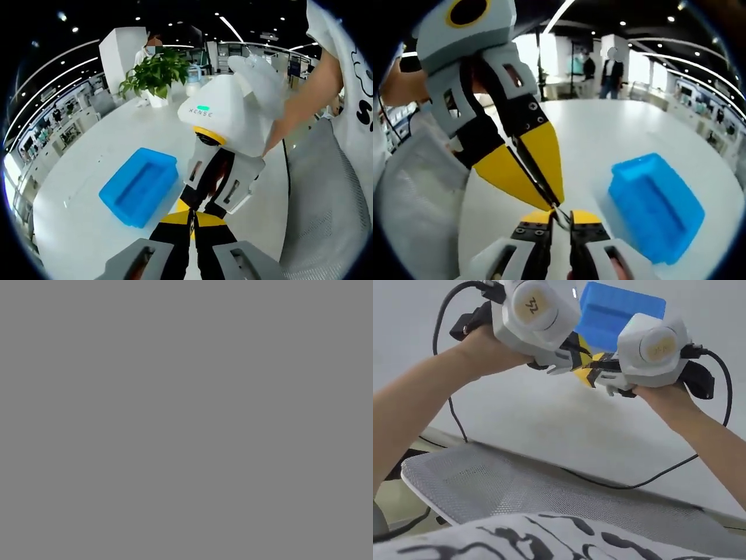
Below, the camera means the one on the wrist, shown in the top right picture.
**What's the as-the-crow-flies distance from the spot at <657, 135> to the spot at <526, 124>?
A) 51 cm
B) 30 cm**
A

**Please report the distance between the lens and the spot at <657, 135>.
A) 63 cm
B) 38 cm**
B

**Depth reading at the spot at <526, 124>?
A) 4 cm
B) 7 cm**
B

